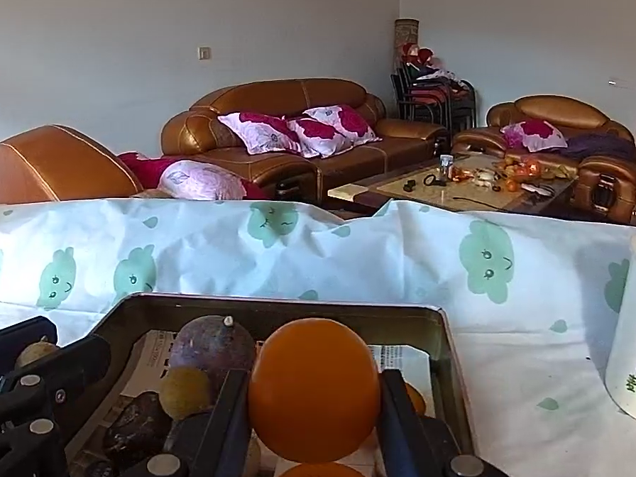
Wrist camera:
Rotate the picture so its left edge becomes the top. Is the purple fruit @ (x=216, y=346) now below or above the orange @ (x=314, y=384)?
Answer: above
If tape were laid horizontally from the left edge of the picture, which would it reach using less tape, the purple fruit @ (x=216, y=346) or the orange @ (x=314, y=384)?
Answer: the purple fruit
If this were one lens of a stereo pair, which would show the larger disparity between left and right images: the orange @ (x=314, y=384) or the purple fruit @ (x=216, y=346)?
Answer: the orange
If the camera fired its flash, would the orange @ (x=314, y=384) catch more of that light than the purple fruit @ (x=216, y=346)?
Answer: yes
